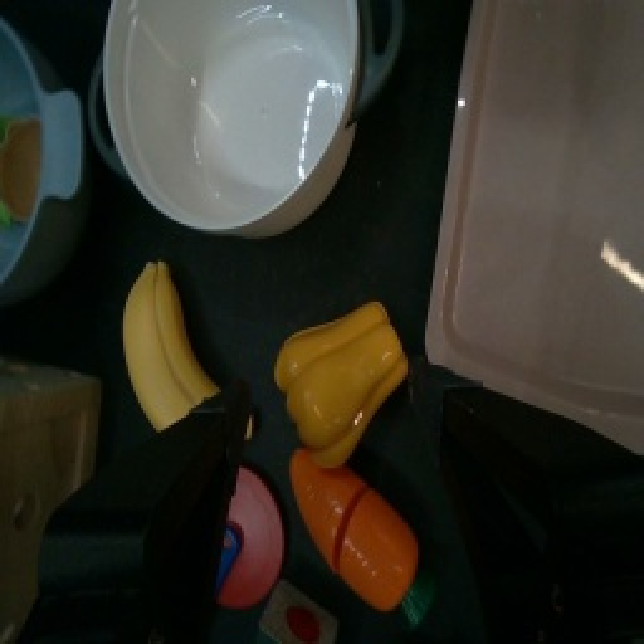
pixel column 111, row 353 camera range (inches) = 10.0
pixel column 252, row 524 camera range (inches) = 8.8
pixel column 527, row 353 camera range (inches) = 7.8
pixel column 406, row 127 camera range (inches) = 8.3
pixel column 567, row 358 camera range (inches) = 7.7
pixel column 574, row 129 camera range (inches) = 7.6
